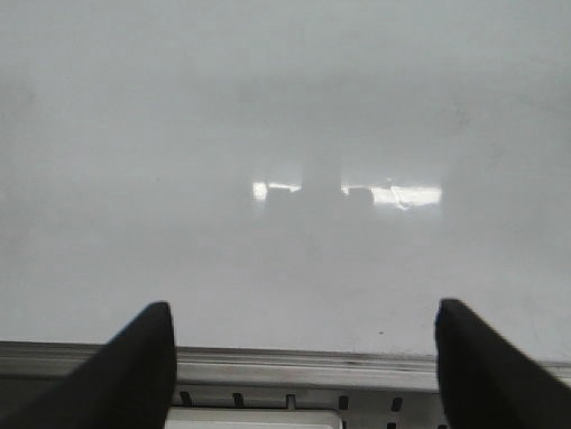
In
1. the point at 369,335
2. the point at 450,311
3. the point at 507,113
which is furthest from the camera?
the point at 369,335

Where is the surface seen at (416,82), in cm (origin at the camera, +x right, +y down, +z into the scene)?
(6.9, -6.9, 28.3)

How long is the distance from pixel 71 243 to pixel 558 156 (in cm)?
26.4

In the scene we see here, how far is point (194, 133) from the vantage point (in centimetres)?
29.4

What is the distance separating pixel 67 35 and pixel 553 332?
303 mm

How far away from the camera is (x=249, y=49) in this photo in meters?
0.286

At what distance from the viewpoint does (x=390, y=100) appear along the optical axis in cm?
28.5

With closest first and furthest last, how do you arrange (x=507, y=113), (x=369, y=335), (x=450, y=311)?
(x=450, y=311)
(x=507, y=113)
(x=369, y=335)

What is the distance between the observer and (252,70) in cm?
28.7

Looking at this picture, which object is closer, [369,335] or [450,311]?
[450,311]

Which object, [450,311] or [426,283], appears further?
[426,283]

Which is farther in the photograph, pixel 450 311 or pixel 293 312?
pixel 293 312

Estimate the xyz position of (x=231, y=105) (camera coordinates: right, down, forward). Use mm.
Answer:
(-29, -58, 290)

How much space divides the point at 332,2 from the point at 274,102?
5.9 centimetres

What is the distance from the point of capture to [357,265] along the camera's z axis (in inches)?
11.72

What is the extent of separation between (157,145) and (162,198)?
0.028 metres

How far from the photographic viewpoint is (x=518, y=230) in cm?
28.9

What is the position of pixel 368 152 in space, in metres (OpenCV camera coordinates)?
(0.044, -0.033, 0.289)

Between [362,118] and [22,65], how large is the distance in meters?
0.181

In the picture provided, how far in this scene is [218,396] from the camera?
0.422 metres

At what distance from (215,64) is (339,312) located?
14.9 cm

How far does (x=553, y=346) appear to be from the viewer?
297mm

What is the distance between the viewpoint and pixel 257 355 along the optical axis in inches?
12.09
